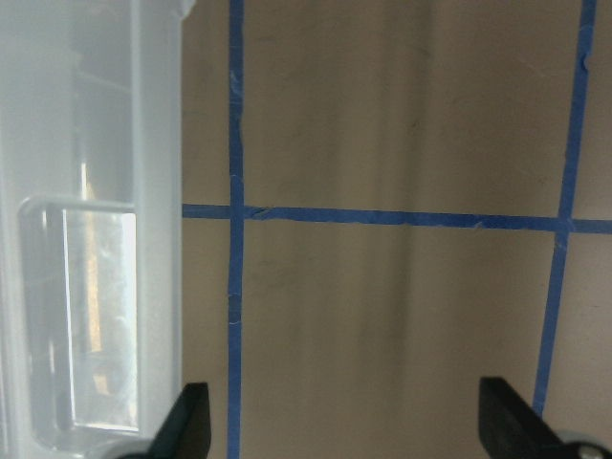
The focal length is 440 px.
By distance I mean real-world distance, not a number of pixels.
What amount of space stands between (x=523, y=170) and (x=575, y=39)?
0.093 m

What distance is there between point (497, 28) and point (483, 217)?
129 mm

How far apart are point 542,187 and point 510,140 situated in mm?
42

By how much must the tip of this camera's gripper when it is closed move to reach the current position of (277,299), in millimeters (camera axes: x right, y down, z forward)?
(-34, -5, 171)

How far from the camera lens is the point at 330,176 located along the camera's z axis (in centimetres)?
31.6

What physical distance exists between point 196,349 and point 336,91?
21.6 centimetres

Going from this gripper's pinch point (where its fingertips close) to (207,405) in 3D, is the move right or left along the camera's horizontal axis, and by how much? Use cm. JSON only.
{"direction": "left", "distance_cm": 4.5}

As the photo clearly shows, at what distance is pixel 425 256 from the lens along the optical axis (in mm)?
326

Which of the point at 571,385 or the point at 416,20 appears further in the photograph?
the point at 571,385

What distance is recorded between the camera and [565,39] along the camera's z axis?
30.1cm

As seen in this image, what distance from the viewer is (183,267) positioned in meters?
0.327

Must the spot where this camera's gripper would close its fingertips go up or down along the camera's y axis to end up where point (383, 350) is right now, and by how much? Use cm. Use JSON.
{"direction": "down", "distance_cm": 3.4}

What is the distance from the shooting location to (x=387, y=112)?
12.16 inches

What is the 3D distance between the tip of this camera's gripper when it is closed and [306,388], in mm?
194

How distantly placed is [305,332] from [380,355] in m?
0.060

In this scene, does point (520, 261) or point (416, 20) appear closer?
point (416, 20)

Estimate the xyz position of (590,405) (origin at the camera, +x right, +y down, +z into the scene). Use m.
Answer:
(0.221, 0.138, 0.345)

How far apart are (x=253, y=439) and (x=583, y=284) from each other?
0.278 m

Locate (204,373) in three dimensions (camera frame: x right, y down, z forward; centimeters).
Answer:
(-8.0, 11.0, 34.1)

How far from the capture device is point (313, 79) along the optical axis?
305 mm

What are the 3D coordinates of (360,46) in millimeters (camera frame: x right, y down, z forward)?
(35, -124, 302)

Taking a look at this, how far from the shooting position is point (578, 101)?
308mm

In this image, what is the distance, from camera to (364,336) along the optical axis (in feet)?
1.102

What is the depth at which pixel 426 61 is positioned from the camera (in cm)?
30.4
